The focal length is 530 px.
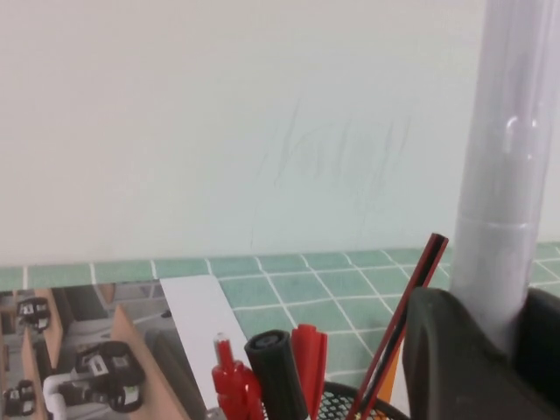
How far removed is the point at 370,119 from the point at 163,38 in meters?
0.202

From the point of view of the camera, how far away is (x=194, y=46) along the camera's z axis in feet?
1.378

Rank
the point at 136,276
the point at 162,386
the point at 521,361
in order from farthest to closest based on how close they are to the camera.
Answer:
1. the point at 136,276
2. the point at 162,386
3. the point at 521,361

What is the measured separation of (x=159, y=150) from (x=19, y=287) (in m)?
0.153

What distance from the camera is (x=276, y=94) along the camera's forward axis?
458 mm

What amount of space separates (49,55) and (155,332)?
217mm

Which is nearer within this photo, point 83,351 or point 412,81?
point 83,351

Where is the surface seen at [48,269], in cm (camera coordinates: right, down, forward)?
(-18.9, 4.3, 44.7)

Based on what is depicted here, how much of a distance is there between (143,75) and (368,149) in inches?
8.68

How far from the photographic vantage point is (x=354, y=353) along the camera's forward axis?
0.412m

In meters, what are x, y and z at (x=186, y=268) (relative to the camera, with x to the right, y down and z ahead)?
(-0.080, 0.047, 0.484)

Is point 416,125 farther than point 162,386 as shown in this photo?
Yes

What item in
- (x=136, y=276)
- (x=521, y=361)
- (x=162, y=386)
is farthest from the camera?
(x=136, y=276)

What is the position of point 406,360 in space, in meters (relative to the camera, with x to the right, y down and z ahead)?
(0.029, 0.031, 0.117)

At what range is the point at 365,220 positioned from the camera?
1.817 ft

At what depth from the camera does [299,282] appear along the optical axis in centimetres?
49.6

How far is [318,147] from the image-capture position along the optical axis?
1.620 ft

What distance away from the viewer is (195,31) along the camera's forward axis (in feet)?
1.364

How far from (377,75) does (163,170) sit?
21.0cm

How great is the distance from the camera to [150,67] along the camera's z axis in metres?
0.416

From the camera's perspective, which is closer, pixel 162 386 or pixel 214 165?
pixel 162 386

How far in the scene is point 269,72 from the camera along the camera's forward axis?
1.470 feet

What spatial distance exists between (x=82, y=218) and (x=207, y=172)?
0.366ft
